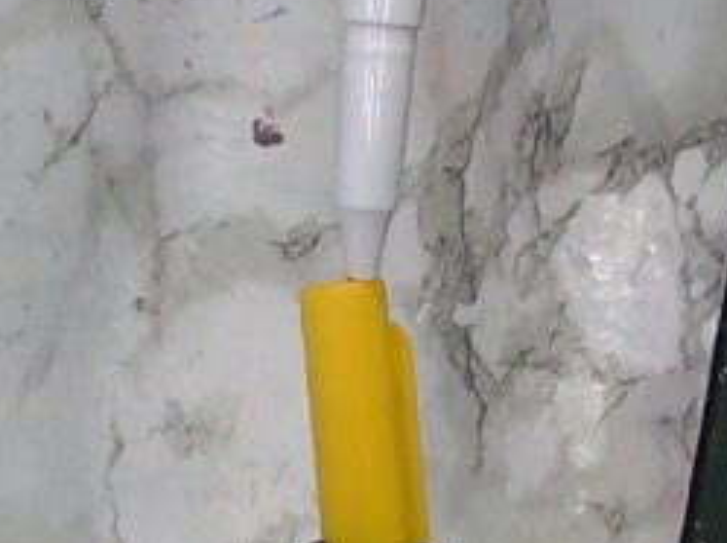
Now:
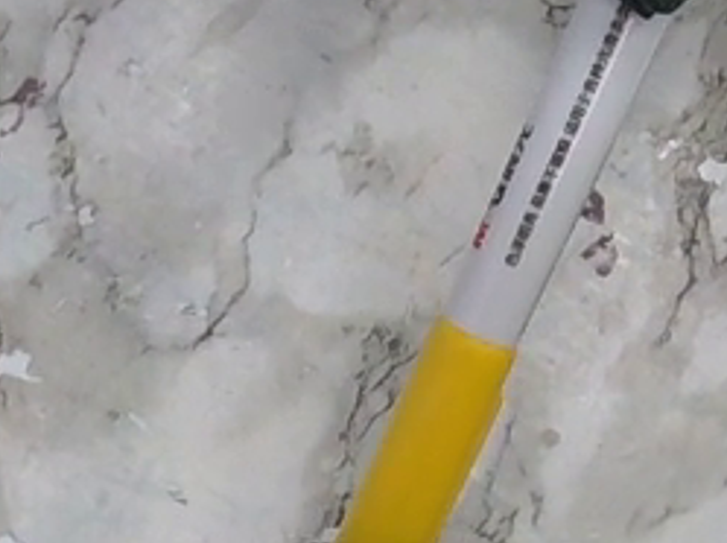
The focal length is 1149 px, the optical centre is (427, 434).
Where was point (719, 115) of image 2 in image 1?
[453, 268]
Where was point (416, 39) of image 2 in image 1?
[187, 318]
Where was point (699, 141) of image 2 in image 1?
[445, 296]
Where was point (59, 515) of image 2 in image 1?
out of view
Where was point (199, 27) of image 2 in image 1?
[19, 382]
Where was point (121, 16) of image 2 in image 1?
out of view
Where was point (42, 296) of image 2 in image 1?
out of view
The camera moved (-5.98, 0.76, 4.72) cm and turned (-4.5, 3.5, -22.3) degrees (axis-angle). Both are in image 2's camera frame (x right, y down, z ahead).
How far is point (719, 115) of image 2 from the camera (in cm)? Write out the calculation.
Match in image 1: (453, 268)
Lens distortion: small
Corrected for the turn = (453, 268) rotated by (4.5, -3.5, 22.3) degrees = (464, 186)
Shift in x = 464 - 719 = -255 px
Pixels from centre = 464 - 427 = 37 px
Depth = (focal length * move right - pixels from centre * move ahead) / shift = (1149 * (-5.98) - 37 * 4.72) / (-255) = (-6871.02 - 174.64) / (-255) = -7045.66 / (-255) = 27.6 cm
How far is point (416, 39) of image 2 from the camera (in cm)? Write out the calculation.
Match in image 1: (187, 318)
Lens distortion: small
Corrected for the turn = (187, 318) rotated by (4.5, -3.5, 22.3) degrees = (192, 127)
Shift in x = 192 - 416 = -224 px
Pixels from centre = 192 - 427 = -235 px
Depth = (focal length * move right - pixels from centre * move ahead) / shift = (1149 * (-5.98) - (-235) * 4.72) / (-224) = (-6871.02 - (-1109.2)) / (-224) = -5761.82 / (-224) = 25.7 cm
